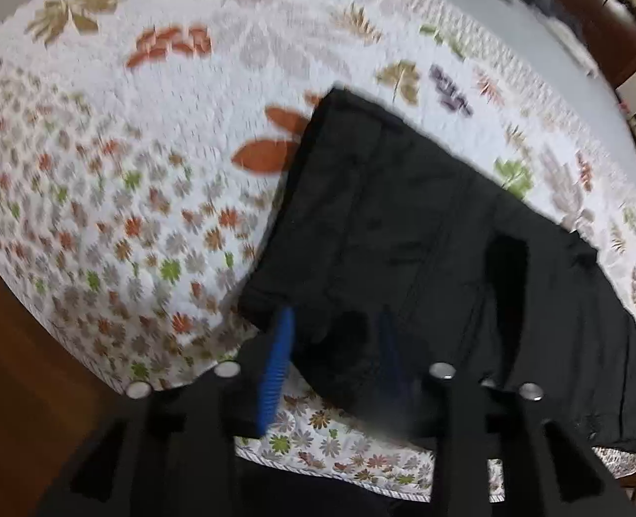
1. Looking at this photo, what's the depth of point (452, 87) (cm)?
Around 30.1cm.
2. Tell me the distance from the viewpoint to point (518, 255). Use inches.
Around 6.8in.
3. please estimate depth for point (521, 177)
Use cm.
Around 29.7cm.
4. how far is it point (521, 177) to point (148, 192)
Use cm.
Around 37.7cm.
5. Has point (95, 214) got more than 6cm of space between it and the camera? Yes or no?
Yes.
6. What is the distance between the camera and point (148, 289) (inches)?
Around 5.7in.
